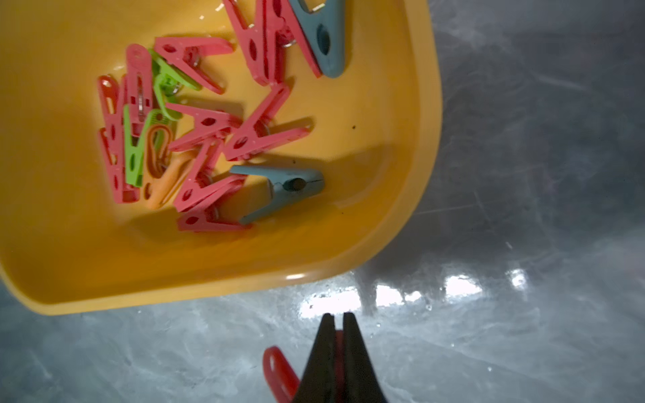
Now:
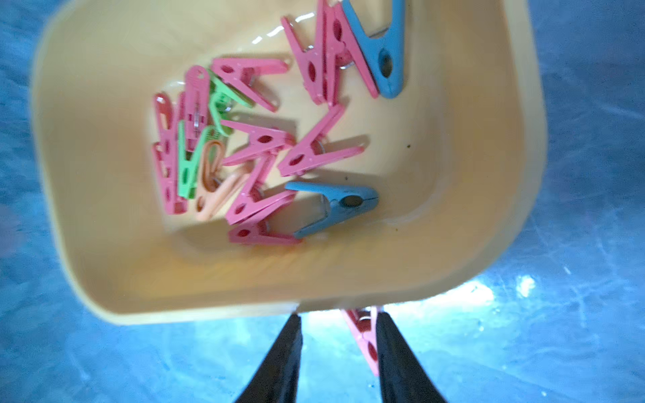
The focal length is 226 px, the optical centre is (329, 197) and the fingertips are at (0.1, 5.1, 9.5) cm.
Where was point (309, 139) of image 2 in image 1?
[252, 121]
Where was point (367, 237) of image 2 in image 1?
[313, 220]
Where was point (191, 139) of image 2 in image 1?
[136, 123]
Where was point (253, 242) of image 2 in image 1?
[201, 229]
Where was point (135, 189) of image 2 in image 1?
[79, 178]
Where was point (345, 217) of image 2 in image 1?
[289, 200]
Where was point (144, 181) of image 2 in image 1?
[92, 169]
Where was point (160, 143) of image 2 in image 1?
[106, 128]
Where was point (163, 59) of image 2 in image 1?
[106, 40]
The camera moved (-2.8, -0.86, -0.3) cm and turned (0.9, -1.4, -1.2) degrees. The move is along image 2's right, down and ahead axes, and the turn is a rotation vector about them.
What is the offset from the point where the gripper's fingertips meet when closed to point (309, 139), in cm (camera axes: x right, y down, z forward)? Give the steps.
In image 1: (252, 121)
Lens distortion: small
With the camera's turn undone = (252, 121) rotated by (-0.9, 1.4, 1.2) degrees = (260, 124)
Disparity in x = 260 - 309 = -49 px
Pixels from centre = 260 - 329 = -69 px
Depth = (focal length * move right - pixels from centre * move ahead) / disparity = (226 * (-2.8) - (-69) * (-0.3)) / (-49) = (-632.8 - 20.7) / (-49) = -653.5 / (-49) = 13.3 cm
Right of the camera ~ -1.2 cm
Down from the camera ~ -3.2 cm
From the fingertips = (right, down, depth) - fingertips = (-1.2, -3.2, 13.3) - (0.1, 5.1, 9.5) = (-1.3, -8.3, 3.8) cm
Is that point where the fingertips would close? no
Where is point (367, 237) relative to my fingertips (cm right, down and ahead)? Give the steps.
In image 1: (313, 220)
Lens distortion: small
With the camera's turn undone = (313, 220) rotated by (-0.9, 1.4, 1.2) degrees = (318, 223)
Disparity in x = 318 - 367 = -49 px
Pixels from centre = 318 - 329 = -11 px
Depth = (focal length * move right - pixels from centre * move ahead) / disparity = (226 * (-2.8) - (-11) * (-0.3)) / (-49) = (-632.8 - 3.3) / (-49) = -636.1 / (-49) = 13.0 cm
Right of the camera ~ 2.1 cm
Down from the camera ~ 2.1 cm
From the fingertips = (right, down, depth) - fingertips = (2.1, 2.1, 13.0) - (0.1, 5.1, 9.5) = (2.0, -3.0, 3.5) cm
Is that point where the fingertips would close? no
